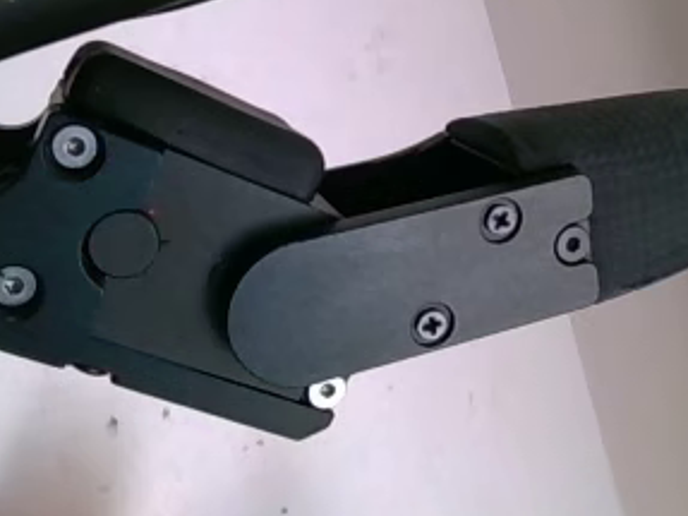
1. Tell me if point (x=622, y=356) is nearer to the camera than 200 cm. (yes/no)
Yes
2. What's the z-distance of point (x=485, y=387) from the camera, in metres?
0.568
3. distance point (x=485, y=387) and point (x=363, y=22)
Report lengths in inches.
9.1
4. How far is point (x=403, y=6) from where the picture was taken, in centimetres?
51.9
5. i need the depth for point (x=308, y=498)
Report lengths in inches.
15.0
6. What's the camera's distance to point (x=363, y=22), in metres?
0.469
